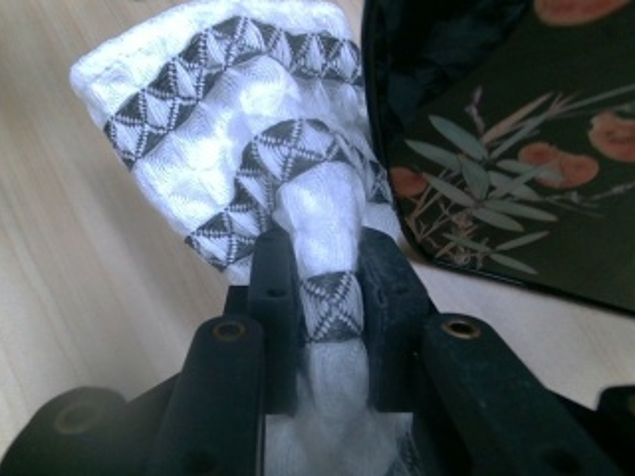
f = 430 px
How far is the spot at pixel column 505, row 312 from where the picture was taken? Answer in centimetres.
17.9
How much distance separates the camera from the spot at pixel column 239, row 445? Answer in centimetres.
4.6
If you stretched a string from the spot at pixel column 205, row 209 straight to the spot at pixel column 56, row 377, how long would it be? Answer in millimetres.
113
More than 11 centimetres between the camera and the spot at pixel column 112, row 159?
Yep.
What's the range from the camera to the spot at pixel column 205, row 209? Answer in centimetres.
8.9
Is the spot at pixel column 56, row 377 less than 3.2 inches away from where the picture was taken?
Nope.
